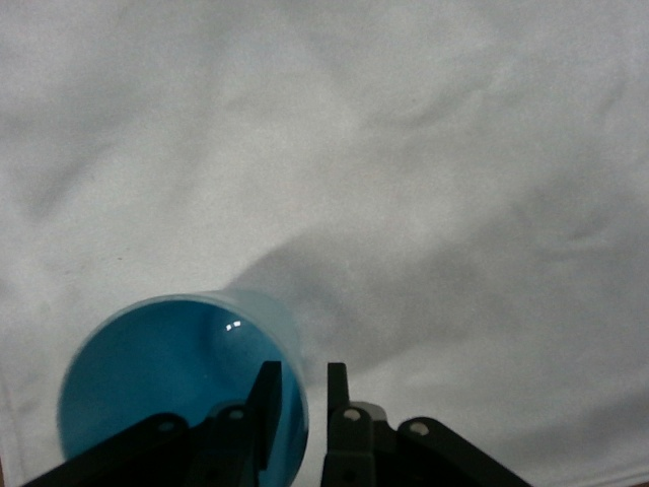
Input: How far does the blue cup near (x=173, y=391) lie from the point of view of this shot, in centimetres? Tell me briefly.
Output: Measured from the camera, the blue cup near (x=173, y=391) is 16.6 centimetres away.
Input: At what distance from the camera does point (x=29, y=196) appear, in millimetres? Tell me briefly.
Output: Relative to the camera, point (x=29, y=196) sits at a depth of 198 millimetres.
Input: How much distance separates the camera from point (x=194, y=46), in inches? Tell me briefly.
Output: In camera coordinates, point (x=194, y=46) has a depth of 7.6 inches.
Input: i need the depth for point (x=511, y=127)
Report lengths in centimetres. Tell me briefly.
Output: From the viewpoint of this photo, point (x=511, y=127) is 19.3 centimetres away.
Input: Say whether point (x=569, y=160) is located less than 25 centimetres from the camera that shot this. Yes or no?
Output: yes
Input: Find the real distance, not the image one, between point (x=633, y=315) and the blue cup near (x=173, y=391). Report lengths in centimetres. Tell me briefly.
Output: The estimated distance from the blue cup near (x=173, y=391) to point (x=633, y=315) is 22.0 centimetres.
